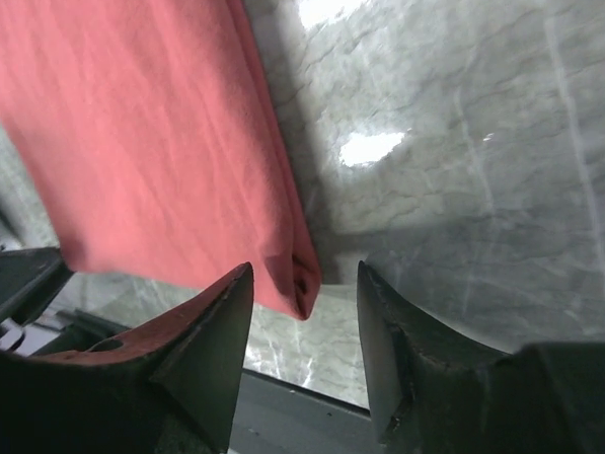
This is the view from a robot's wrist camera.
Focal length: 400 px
The distance from the camera to the spot at pixel x=388, y=402 comes out to eighty millimetres.
From where the picture was taken, the spot at pixel x=121, y=59 is about one hundred fifty-three millimetres away.
The spot at pixel x=284, y=75 sits one hundred twenty-four millimetres from the camera.
Measured point to point, the spot at pixel x=525, y=76 and the spot at pixel x=121, y=59 are one hundred forty millimetres apart.
Taking depth into account, the spot at pixel x=284, y=75 and the spot at pixel x=545, y=81 are seventy-three millimetres apart.
The z-distance from the camera to the spot at pixel x=545, y=81 is eighty-two millimetres.
